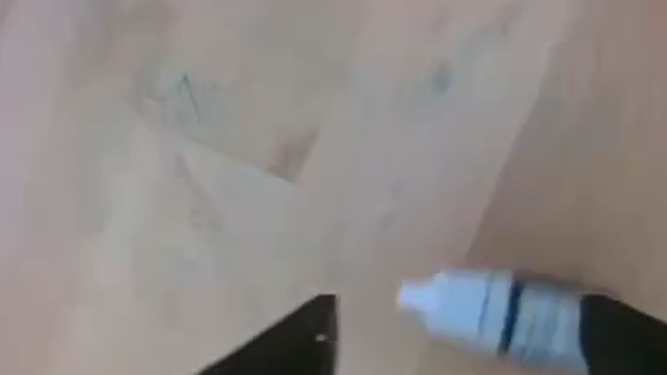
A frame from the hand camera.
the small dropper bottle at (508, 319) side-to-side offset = Right by 1.3 centimeters.
